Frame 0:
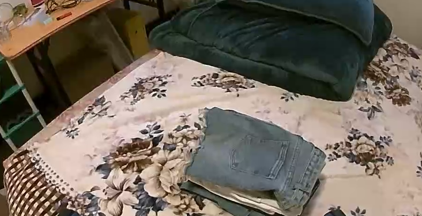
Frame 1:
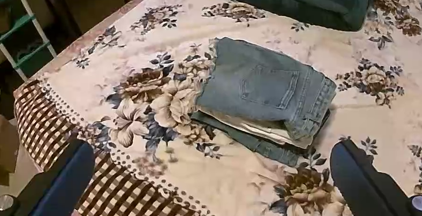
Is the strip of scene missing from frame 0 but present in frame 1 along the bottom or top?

bottom

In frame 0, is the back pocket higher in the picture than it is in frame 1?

no

